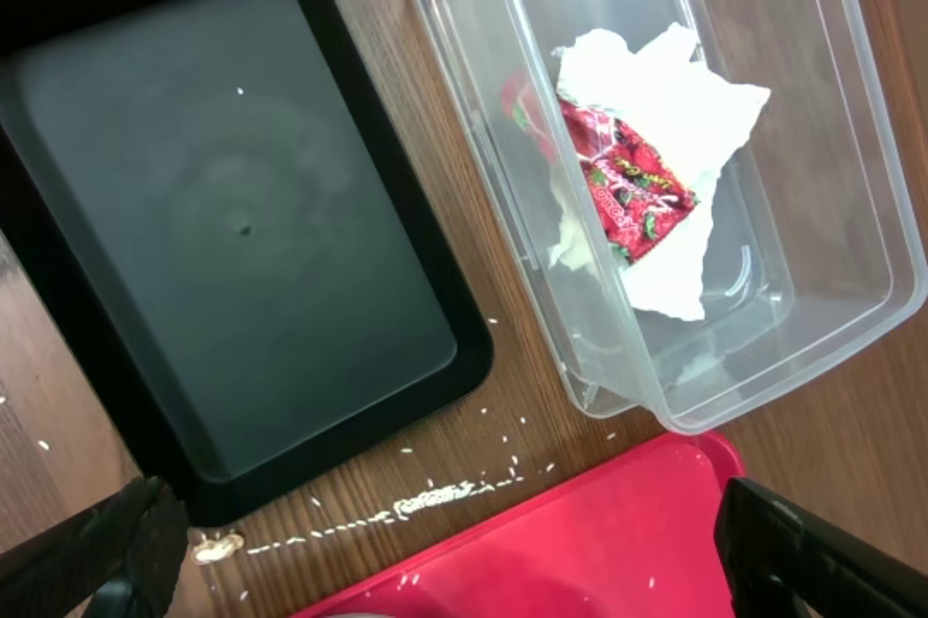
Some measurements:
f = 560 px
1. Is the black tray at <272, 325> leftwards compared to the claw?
Yep
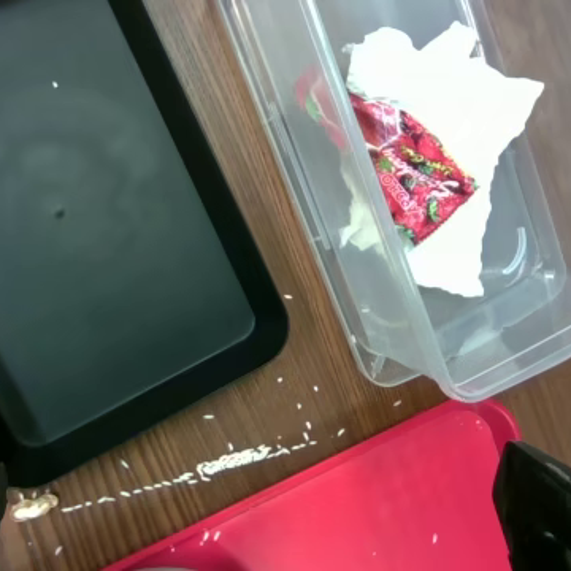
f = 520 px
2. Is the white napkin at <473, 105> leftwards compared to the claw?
Nope
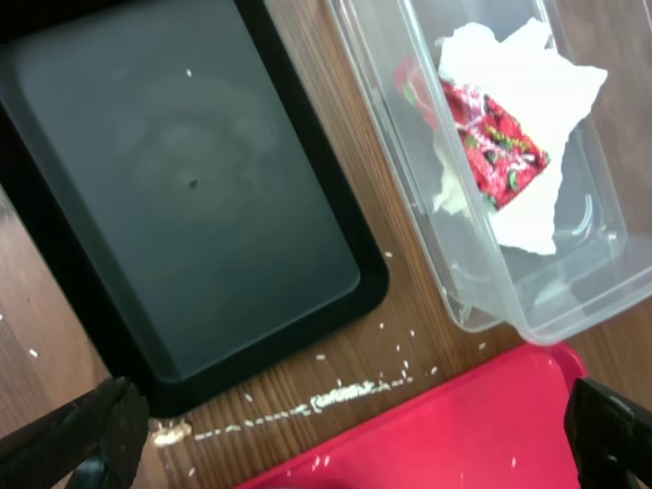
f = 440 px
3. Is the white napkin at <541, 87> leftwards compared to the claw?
Nope
